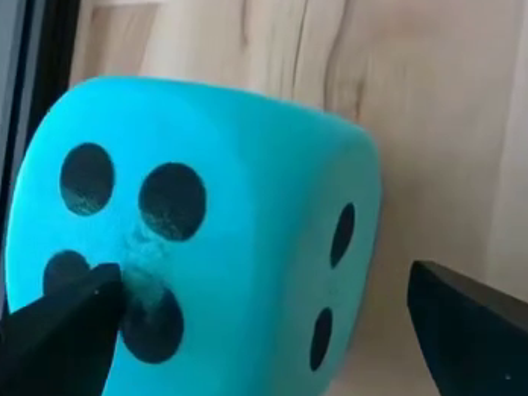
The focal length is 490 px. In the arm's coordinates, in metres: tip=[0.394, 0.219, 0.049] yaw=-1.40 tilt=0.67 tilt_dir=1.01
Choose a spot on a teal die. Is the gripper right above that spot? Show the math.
Teal die: at (205, 184)
Going straight down, the gripper lands at: (269, 281)
Error right in the image ~ -0.006 m
Error up in the image ~ 0.020 m
Image right, in the arm's axes = (cos(yaw), sin(yaw)) = (cos(-1.40), sin(-1.40)) = (0.170, -0.985)
Image up, in the arm's axes = (-sin(yaw), cos(yaw)) = (0.985, 0.170)
Move = error right * image right + error up * image up = -0.006 * (0.170, -0.985) + 0.020 * (0.985, 0.170) = (0.019, 0.009) m
Target = tip + move = (0.394, 0.219) + (0.019, 0.009) = (0.413, 0.228) m
Length of the move = sqrt(0.019**2 + 0.009**2) = 0.021 m
Lined up (within 0.02 m)? 0.021 >= 0.02, so no
